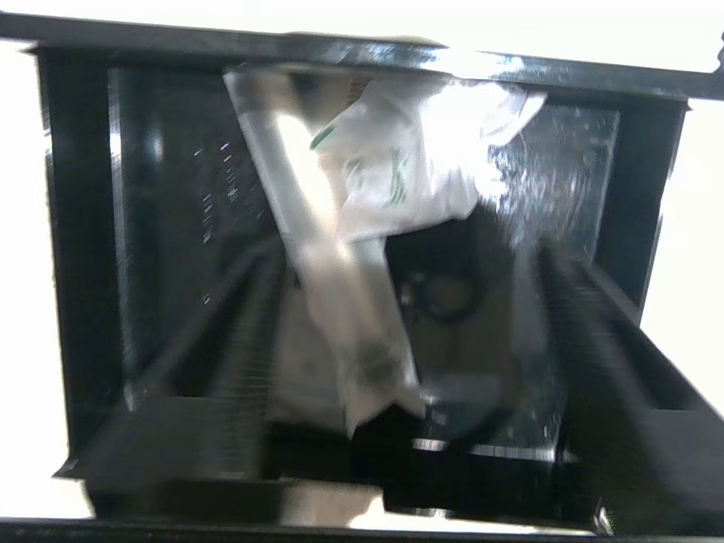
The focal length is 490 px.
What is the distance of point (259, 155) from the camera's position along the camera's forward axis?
18.3cm

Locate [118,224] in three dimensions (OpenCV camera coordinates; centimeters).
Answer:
(-9.8, -1.9, 19.9)

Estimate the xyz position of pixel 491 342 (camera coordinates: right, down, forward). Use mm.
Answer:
(55, 29, 205)

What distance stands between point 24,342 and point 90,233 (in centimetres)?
8.4

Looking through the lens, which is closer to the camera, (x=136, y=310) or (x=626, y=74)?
(x=626, y=74)

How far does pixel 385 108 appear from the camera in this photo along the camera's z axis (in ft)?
0.524

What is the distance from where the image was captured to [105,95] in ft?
0.613

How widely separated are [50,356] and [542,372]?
0.223 metres

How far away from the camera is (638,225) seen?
16.7 cm

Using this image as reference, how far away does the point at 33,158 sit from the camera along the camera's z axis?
8.37 inches

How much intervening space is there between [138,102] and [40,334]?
118mm

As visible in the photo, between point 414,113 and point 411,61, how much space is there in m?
0.023

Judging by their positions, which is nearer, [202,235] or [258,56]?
[258,56]

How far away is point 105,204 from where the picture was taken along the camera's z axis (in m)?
0.193

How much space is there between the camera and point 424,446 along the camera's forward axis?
0.694 ft

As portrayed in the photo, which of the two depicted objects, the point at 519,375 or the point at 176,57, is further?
the point at 519,375

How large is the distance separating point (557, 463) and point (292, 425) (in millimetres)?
115

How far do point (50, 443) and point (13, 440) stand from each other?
0.019 metres

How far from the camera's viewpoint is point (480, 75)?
5.29 inches

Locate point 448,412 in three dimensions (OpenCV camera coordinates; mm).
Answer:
(37, 60, 210)

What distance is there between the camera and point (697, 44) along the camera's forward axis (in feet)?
0.426
